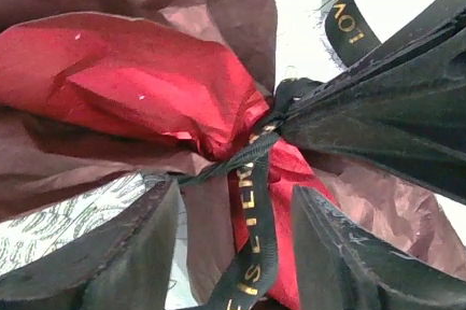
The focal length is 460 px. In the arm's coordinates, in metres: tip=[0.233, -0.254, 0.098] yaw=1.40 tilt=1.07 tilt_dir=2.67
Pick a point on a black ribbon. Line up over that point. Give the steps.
Black ribbon: at (252, 237)
Spot straight below the gripper: (151, 196)
Gap right in the image ~ 0.016 m
Gap up in the image ~ -0.015 m
Image right, in the arm's axes = (cos(yaw), sin(yaw)) = (cos(1.40), sin(1.40)) = (0.170, 0.985)
Image up, in the arm's axes = (-sin(yaw), cos(yaw)) = (-0.985, 0.170)
Move = gap right * image right + gap up * image up = 0.016 * (0.170, 0.985) + (-0.015) * (-0.985, 0.170) = (0.017, 0.013) m
Target = tip + move = (0.233, -0.254) + (0.017, 0.013) = (0.250, -0.241) m
Distance to move = sqrt(0.017**2 + 0.013**2) = 0.021 m
Already lined up (within 0.02 m)? 0.021 >= 0.02, so no
